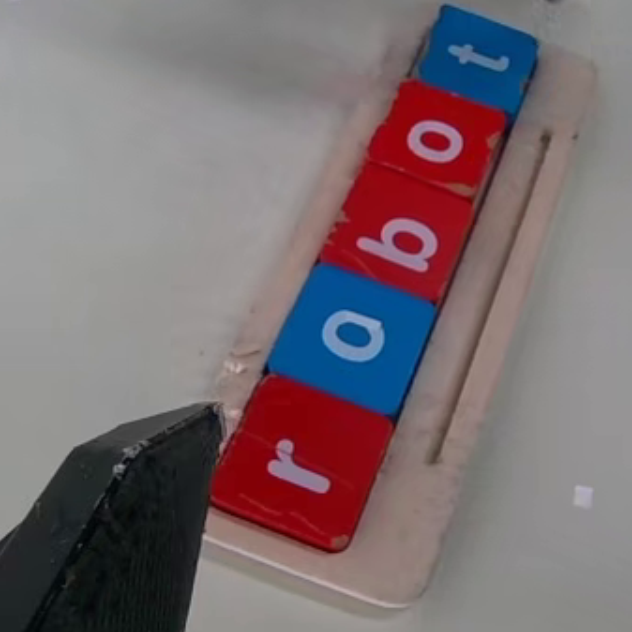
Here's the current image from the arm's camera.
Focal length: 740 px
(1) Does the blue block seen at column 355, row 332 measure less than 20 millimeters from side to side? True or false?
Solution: false
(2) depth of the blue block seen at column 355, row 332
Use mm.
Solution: 171 millimeters
